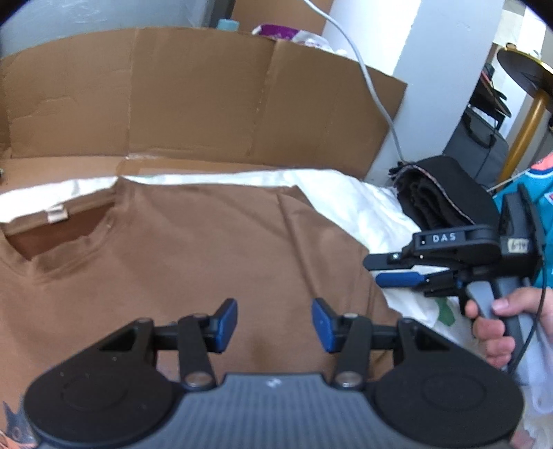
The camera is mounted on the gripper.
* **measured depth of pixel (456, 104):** 382 mm.
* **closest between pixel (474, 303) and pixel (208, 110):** Pixel (474, 303).
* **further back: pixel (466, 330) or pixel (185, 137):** Pixel (185, 137).
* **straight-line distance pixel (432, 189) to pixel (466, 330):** 199 mm.
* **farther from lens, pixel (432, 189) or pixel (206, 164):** Pixel (206, 164).
